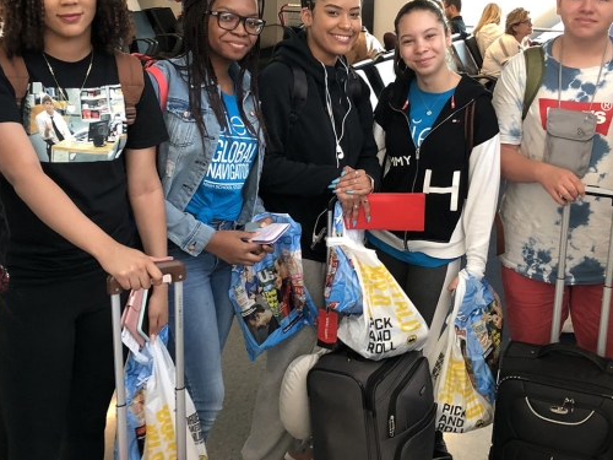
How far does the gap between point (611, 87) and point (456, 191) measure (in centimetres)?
54

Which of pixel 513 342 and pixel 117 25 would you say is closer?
pixel 117 25

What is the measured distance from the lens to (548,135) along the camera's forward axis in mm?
2504

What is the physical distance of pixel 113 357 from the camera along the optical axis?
202 centimetres

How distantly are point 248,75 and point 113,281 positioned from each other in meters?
0.90

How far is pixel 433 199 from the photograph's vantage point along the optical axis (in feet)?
8.51

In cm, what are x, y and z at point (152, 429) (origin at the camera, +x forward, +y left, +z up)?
(195, 35, -45)

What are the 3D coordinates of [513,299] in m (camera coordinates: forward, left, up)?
(2.70, -0.66, -0.22)

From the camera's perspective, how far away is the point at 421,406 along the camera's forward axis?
244cm

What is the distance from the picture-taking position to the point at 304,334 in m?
2.62

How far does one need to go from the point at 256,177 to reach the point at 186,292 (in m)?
0.37

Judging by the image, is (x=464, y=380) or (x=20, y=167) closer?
(x=20, y=167)

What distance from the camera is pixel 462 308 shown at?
2514mm

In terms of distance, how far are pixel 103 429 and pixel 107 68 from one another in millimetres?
903

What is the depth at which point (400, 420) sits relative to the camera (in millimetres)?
2350

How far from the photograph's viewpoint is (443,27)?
2552 millimetres

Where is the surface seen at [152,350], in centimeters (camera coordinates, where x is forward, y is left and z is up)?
(191, 35, -27)

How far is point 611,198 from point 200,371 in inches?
49.0

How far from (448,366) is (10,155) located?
1.42 metres

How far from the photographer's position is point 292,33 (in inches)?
98.8
